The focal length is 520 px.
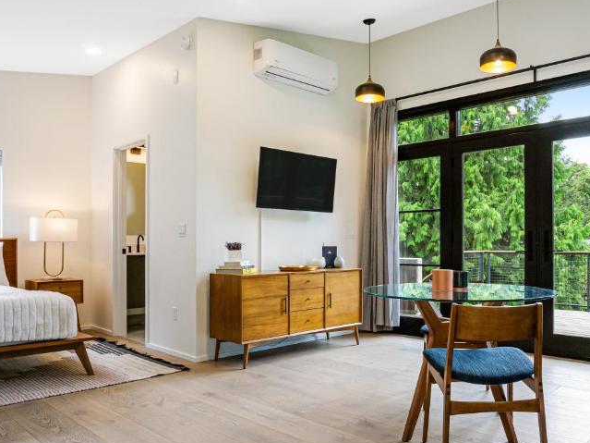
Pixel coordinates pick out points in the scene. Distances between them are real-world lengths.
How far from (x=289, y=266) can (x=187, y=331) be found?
105 centimetres

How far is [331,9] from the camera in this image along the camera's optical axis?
4.68m

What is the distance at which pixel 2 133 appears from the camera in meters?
5.97

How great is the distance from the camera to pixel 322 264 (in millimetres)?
4974

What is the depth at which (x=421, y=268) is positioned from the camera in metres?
5.37

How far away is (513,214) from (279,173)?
7.22ft

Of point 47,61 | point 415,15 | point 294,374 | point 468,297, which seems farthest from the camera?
point 47,61

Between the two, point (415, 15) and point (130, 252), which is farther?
point (130, 252)

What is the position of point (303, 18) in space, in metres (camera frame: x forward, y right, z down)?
(4.85, 0.09, -1.84)

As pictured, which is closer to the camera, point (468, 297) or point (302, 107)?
point (468, 297)

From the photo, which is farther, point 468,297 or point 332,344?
point 332,344

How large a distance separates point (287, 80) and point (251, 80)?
1.22 ft

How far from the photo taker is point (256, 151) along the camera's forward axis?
4941 mm

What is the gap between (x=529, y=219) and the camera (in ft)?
14.5

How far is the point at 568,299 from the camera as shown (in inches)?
164

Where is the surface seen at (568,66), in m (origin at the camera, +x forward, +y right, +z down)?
(4.18, 2.29, -1.30)

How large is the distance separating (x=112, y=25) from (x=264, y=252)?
2392 millimetres

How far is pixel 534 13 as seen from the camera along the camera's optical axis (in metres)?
4.41

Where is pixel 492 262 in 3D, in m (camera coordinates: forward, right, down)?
(4.71, 1.87, 0.38)

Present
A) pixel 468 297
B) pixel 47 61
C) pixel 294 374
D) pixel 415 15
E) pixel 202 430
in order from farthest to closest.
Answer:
pixel 47 61, pixel 415 15, pixel 294 374, pixel 202 430, pixel 468 297

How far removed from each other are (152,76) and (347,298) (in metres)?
2.83

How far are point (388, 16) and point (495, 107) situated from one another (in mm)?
1323

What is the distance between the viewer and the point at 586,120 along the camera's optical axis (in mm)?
4080
